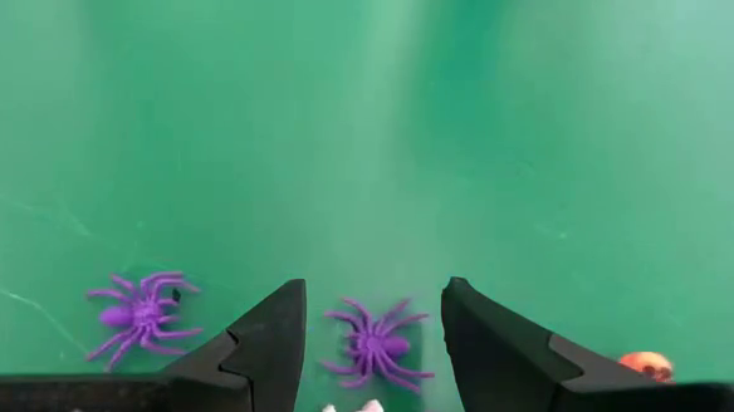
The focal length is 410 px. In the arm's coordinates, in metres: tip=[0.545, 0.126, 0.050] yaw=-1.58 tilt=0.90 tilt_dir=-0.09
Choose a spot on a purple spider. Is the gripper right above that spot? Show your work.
Purple spider: pixel (373, 344)
Where the gripper would land: (366, 321)
Error right in the picture ≈ 0.002 m
Error up in the picture ≈ -0.007 m
Picture right, in the arm's axes = (cos(yaw), sin(yaw)) = (cos(-1.58), sin(-1.58)) = (-0.009, -1.000)
Picture up, in the arm's axes = (-sin(yaw), cos(yaw)) = (1.000, -0.009)
Move = error right × picture right + error up × picture up = 0.002 × (-0.009, -1.000) + (-0.007) × (1.000, -0.009) = (-0.007, -0.002) m
Goal = tip + move = (0.545, 0.126) + (-0.007, -0.002) = (0.538, 0.124) m
Length of the move = √((-0.007)² + (-0.002)²) = 0.007 m
Lined up (within 0.02 m)? 0.007 < 0.02, so yes
